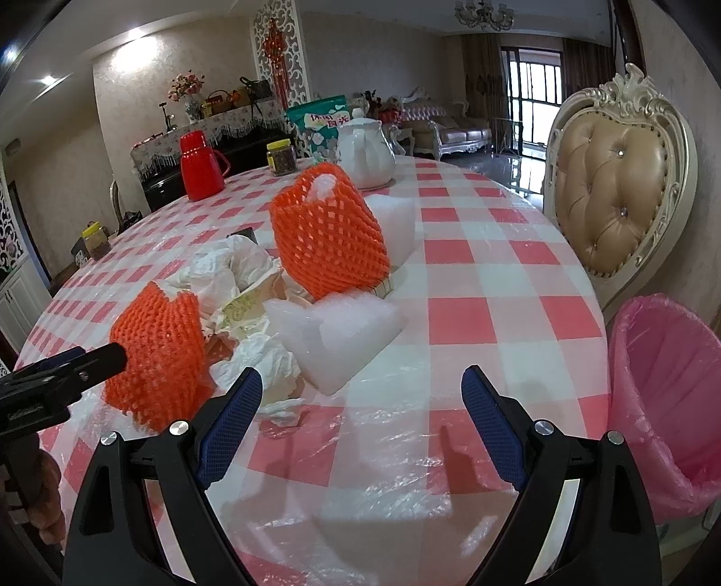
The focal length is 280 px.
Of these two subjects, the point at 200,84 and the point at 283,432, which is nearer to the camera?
the point at 283,432

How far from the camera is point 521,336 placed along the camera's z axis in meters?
0.201

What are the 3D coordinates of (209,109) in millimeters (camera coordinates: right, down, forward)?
(-1467, -1794, 1898)

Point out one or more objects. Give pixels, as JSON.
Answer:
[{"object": "pink-lined bin", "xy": [666, 387]}]

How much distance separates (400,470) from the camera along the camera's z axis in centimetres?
13.9

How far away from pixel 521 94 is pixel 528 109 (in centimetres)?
32.3

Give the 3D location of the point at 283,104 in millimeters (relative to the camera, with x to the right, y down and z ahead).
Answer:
(-799, -1935, 2217)

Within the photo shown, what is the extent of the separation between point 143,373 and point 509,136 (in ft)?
19.115

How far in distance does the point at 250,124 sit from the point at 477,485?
3010 mm

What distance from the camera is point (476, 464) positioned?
0.132 meters

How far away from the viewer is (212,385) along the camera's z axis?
0.198m

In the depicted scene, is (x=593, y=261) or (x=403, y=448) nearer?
(x=403, y=448)

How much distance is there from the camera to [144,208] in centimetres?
194.0

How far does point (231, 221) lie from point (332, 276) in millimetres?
423

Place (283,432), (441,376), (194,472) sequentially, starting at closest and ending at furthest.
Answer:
(194,472)
(283,432)
(441,376)

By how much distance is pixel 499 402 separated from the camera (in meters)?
0.083

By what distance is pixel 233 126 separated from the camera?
2101 mm

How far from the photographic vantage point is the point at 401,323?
0.229m
